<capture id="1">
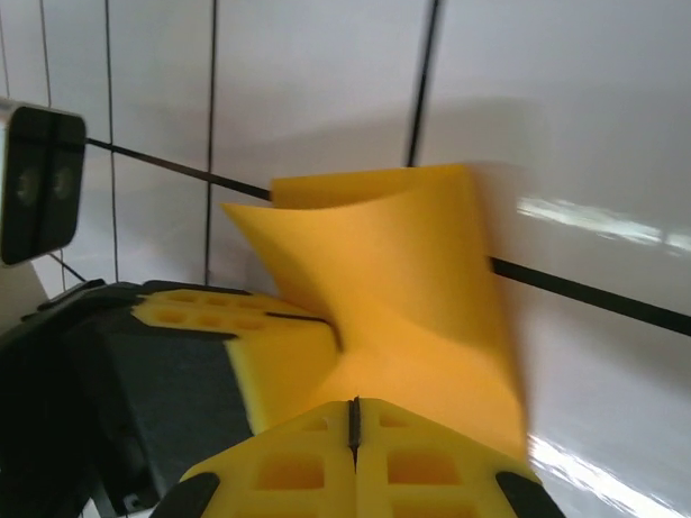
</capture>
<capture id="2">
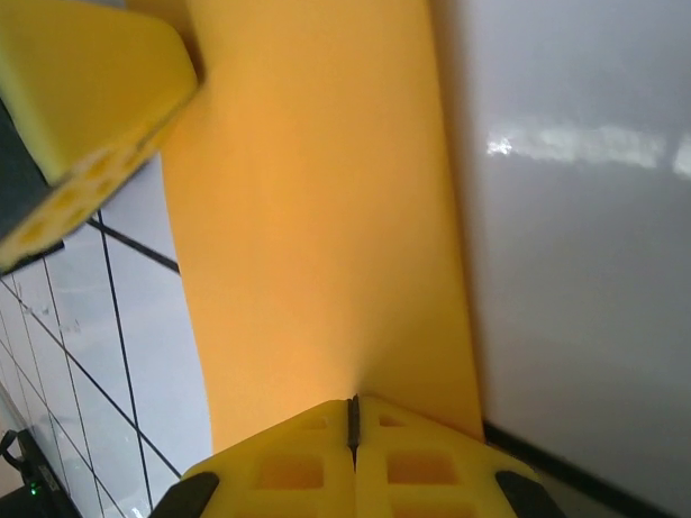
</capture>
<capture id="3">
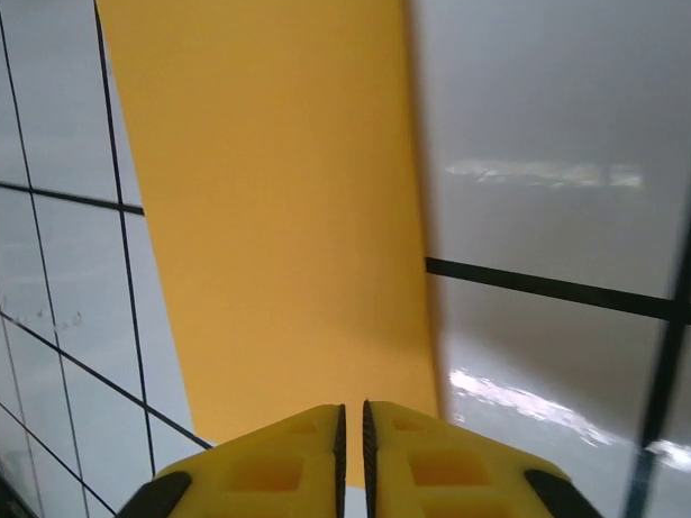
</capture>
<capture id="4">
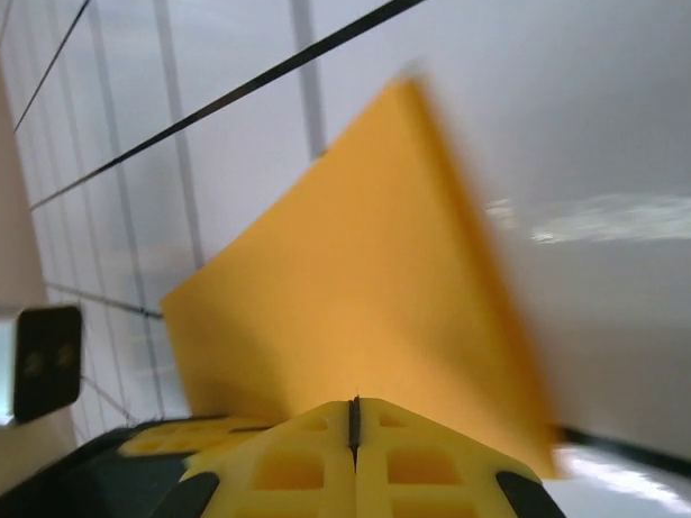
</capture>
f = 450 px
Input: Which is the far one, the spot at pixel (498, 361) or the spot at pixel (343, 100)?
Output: The spot at pixel (343, 100) sits farther back.
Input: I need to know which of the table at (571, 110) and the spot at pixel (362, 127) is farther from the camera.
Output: The spot at pixel (362, 127), it's more distant.
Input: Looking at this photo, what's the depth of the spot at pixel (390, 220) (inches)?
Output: Its depth is about 4.7 inches.
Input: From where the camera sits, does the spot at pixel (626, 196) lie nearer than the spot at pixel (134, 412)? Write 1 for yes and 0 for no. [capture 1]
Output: 1
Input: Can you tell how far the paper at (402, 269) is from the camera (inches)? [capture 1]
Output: I'd estimate 4.6 inches.
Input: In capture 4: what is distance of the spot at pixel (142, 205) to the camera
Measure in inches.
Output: It's about 10.3 inches away.
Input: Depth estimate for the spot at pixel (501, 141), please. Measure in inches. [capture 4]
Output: That's 3.7 inches.
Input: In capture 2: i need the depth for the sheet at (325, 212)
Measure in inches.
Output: The sheet at (325, 212) sits about 3.4 inches away.
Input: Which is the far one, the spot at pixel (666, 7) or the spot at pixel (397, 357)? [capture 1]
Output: It's the spot at pixel (397, 357).
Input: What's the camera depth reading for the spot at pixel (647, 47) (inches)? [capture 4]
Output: Depth: 2.9 inches.
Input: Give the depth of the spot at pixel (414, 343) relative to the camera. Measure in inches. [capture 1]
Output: Somewhere near 5.1 inches.
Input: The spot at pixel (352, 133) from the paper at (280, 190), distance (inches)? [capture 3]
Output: roughly 1.2 inches
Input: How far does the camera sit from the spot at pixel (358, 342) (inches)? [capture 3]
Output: It's 5.0 inches away.
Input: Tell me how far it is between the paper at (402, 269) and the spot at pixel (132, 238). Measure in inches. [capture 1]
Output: Approximately 7.6 inches.
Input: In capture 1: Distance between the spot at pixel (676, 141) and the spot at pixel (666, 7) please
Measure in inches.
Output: About 1.0 inches.
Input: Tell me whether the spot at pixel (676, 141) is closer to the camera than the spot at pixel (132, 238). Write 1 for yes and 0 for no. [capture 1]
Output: 1
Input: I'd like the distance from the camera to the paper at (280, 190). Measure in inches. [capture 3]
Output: The camera is 5.2 inches from the paper at (280, 190).
